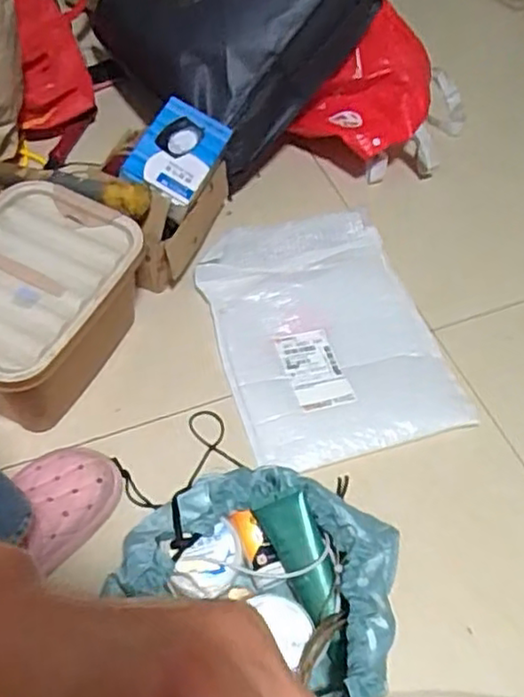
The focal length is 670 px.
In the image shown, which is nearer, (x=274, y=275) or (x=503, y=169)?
(x=274, y=275)

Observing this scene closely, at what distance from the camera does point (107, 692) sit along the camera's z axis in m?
0.144

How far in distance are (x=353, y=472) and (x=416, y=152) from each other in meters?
0.576

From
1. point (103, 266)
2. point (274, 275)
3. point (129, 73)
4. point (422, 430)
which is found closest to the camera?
point (103, 266)

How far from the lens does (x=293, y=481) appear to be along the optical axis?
0.745 metres

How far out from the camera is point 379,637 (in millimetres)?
672

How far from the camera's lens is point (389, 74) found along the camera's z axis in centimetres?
104.5

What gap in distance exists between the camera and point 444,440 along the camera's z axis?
86.3cm

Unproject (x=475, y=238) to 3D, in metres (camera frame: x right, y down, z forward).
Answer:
(0.325, -0.168, 1.071)

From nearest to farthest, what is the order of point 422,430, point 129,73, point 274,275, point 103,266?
point 103,266 < point 422,430 < point 274,275 < point 129,73

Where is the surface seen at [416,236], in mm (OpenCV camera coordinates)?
(236, -173, 1066)

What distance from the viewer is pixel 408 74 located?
1.071 m

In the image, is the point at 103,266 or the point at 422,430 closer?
the point at 103,266

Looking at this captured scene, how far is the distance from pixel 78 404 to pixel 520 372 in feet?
2.003

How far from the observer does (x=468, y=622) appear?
0.759 metres

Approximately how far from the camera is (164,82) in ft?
3.695

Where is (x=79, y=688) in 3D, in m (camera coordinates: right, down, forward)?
(-0.042, 0.078, 0.147)

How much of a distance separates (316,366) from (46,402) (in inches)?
14.08

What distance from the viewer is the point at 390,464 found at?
33.22 inches

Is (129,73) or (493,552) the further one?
(129,73)

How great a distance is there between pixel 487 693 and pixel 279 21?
34.00 inches

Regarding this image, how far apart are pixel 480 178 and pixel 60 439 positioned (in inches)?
31.22

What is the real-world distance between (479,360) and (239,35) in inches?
22.27
